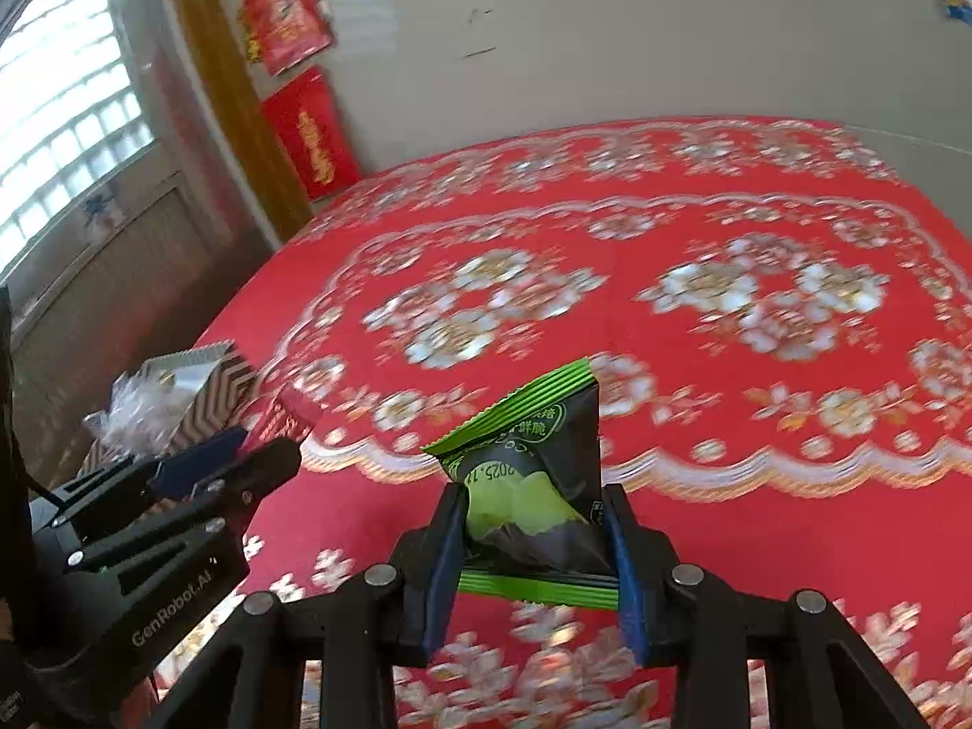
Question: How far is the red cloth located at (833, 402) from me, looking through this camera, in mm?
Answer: 164 mm

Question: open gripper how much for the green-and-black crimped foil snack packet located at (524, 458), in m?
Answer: 0.041 m

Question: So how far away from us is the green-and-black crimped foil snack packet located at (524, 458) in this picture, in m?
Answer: 0.105 m

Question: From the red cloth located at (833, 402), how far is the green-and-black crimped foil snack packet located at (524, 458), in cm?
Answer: 15.7 cm

